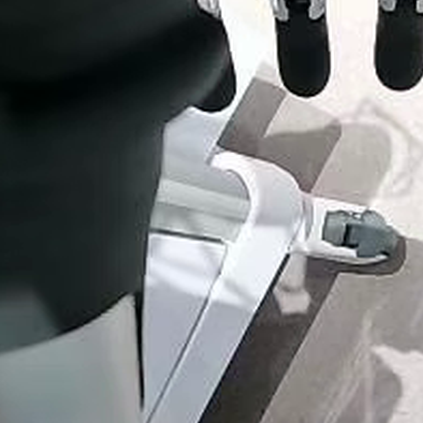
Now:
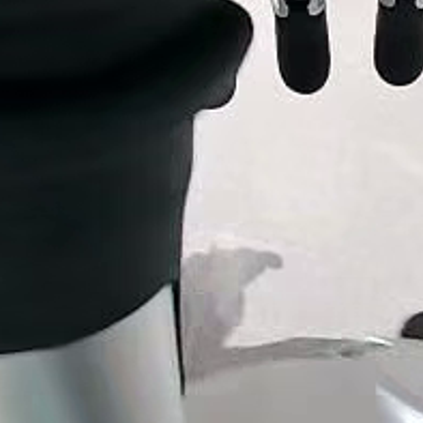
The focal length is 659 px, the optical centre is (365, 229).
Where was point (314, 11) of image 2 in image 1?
on the gripper
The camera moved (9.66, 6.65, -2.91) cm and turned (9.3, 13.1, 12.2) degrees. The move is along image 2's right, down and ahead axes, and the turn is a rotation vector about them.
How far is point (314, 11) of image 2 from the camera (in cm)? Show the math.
In image 1: it moves with the camera, so can't triangulate
Depth: about 13.8 cm
